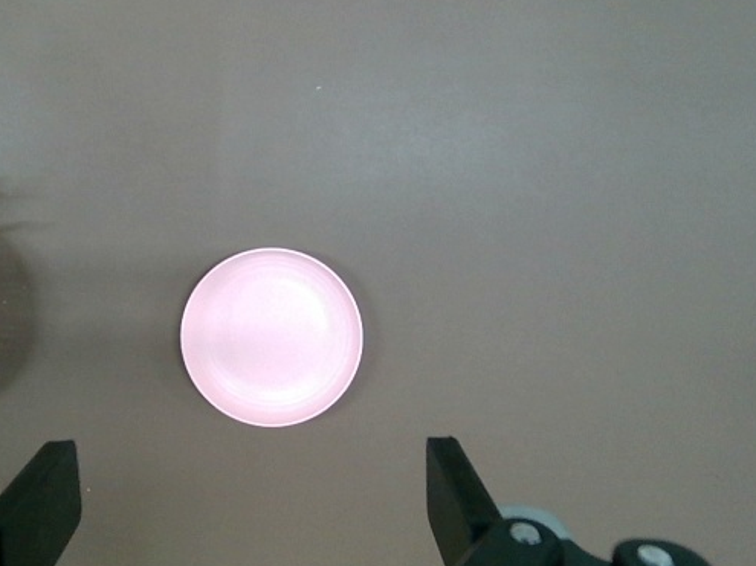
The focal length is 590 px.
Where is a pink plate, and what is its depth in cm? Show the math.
Location: (269, 331)
Opposite edges: (180, 337), (361, 337)
Apparent span = 361 - 180 = 181 px
Actual span ≈ 19.6 cm
Distance = focal length · actual span / apparent span = 590 · 19.6 / 181 = 63.9 cm
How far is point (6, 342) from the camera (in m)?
0.67
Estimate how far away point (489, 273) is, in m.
0.66
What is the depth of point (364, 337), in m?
0.66
